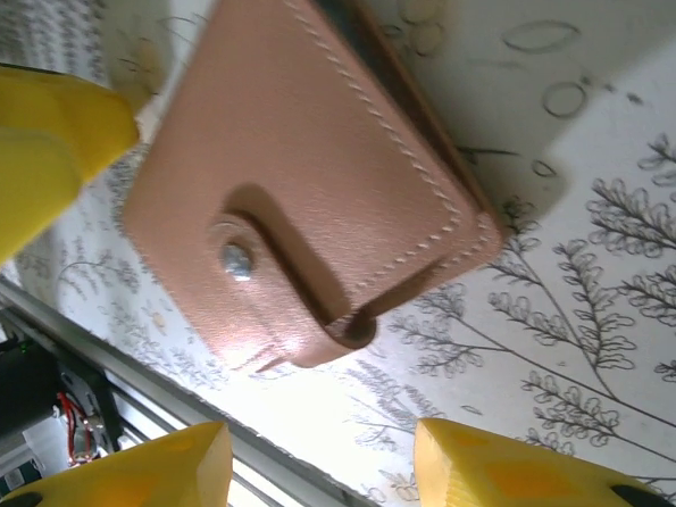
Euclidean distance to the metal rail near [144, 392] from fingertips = 20.3 cm
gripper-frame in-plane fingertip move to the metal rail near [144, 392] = left 10.4 cm, then down 10.5 cm
